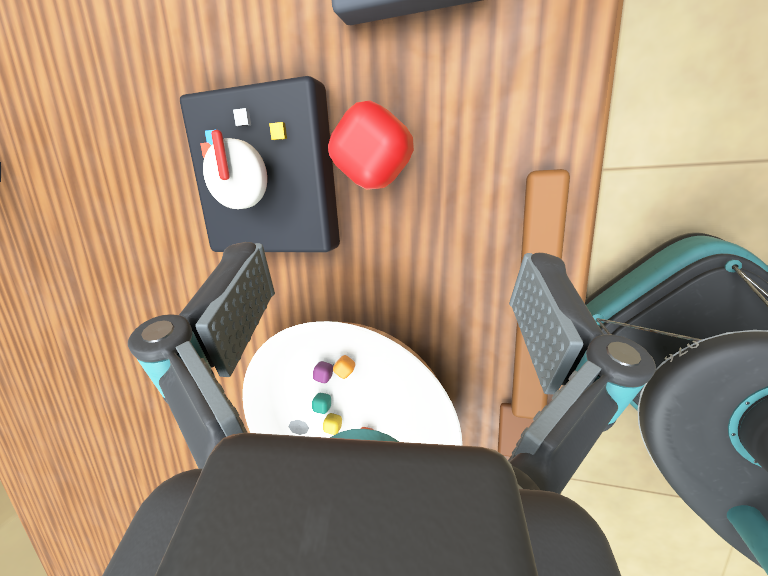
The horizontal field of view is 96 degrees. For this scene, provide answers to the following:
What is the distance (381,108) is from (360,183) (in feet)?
0.176

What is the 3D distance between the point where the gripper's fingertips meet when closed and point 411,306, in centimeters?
19.8

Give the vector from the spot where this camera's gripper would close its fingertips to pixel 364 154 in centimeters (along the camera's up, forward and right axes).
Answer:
(8.9, 10.9, -1.7)

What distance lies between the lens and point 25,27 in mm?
354

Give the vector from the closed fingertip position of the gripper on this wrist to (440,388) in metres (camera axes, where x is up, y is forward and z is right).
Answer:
(-0.089, 0.149, 0.044)

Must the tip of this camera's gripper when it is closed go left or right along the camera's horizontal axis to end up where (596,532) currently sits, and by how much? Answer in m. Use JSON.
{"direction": "right", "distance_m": 0.027}

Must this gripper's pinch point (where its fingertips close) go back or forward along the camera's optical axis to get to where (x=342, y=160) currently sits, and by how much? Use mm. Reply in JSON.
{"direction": "forward", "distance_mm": 117}

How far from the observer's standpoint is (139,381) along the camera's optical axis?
47.6 centimetres

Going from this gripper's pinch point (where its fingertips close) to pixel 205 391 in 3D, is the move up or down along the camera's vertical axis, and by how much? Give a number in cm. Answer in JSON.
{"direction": "down", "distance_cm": 3.0}

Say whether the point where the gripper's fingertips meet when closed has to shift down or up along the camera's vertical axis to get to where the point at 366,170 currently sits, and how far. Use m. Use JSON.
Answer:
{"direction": "up", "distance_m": 0.079}

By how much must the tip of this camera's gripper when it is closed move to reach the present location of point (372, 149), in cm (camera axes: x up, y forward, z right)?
(9.1, 10.7, -1.1)

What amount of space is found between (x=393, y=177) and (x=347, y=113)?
5.6cm

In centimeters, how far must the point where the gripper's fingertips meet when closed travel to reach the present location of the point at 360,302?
21.1

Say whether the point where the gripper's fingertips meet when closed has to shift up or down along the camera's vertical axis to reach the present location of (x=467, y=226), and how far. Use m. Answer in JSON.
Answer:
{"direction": "up", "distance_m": 0.046}

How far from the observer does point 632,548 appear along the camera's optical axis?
1199 mm

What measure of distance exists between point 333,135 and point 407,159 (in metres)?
0.058

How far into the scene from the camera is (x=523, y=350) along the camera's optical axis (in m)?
0.300

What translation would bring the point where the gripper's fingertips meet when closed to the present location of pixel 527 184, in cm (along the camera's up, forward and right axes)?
(7.3, 12.7, 10.6)

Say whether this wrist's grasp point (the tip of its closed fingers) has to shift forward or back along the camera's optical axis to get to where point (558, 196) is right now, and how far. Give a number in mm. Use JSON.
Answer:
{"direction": "forward", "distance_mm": 121}

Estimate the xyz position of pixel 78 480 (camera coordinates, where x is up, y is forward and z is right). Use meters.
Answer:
(-0.335, 0.603, -0.532)
